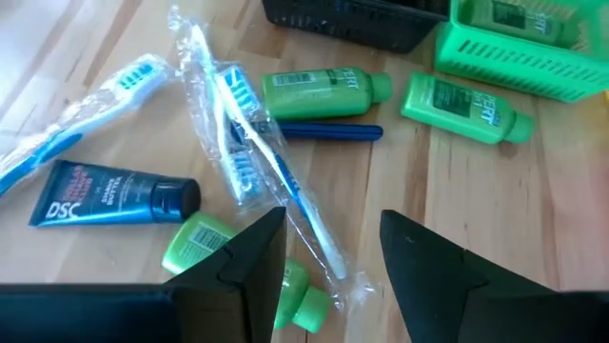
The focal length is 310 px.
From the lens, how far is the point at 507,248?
21.7 cm

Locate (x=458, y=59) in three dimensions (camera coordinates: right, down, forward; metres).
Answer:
(0.122, -0.092, 0.246)

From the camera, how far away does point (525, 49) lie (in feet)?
0.723

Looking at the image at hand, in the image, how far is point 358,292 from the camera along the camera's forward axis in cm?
19.6

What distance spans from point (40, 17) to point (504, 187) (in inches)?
15.77

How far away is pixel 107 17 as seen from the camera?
261 millimetres

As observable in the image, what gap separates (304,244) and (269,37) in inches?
7.10

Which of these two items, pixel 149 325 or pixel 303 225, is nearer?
pixel 149 325

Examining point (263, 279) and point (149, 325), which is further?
point (263, 279)

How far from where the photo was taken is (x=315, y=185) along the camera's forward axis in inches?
8.72

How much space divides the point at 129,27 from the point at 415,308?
0.983 ft

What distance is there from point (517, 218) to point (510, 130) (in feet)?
0.217

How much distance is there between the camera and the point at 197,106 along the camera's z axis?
233mm

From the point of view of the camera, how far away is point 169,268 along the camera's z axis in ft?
0.583

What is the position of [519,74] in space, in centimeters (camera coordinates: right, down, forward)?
(17.2, -8.0, 24.7)

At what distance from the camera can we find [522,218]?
22.6 cm

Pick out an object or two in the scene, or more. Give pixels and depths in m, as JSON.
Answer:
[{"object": "dark blue tube", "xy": [114, 194], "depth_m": 0.188}, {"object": "thin blue stick", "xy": [324, 132], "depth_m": 0.226}]
